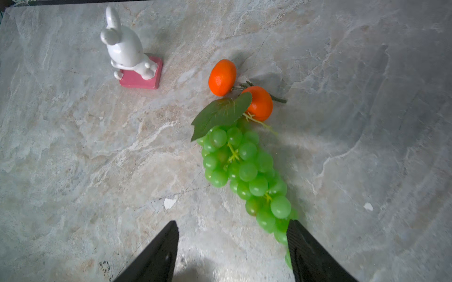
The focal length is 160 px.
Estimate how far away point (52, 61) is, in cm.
32.5
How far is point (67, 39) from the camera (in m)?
0.323
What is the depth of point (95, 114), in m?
0.282
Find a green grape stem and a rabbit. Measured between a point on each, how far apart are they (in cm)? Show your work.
Green grape stem: at (248, 116), depth ~ 18.2 cm
Rabbit: at (120, 38), depth ~ 17.6 cm
Gap in the image plane ~ 16.5 cm
Depth gap = 18.2 - 17.6 = 0.6 cm
Distance = sqrt(gap in the image plane**2 + depth gap**2) = sqrt(16.5**2 + 0.6**2) = 16.5 cm
